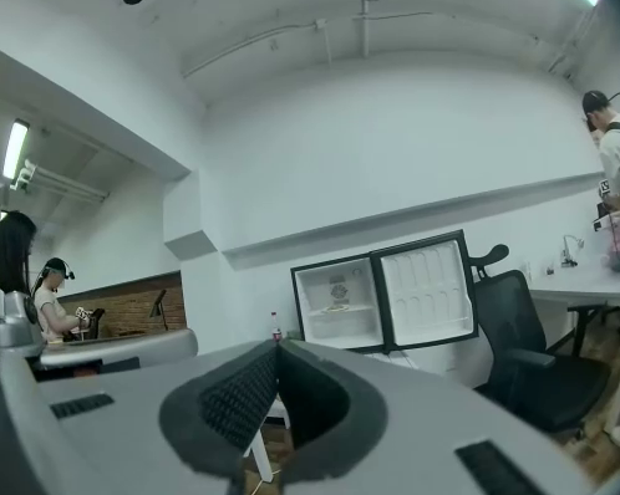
From this vantage point, how far off is the spot at (430,113)?
A: 118.1 centimeters
B: 216.1 centimeters
=> A
camera to the spot at (166,234) distance pls
A: 186.7 centimeters
B: 304.5 centimeters
C: 114.5 centimeters
D: 496.8 centimeters
=> C
Tell me how far it is between the spot at (370,317) and the spot at (166,91).
A: 213.8 centimeters
B: 316.8 centimeters
=> A
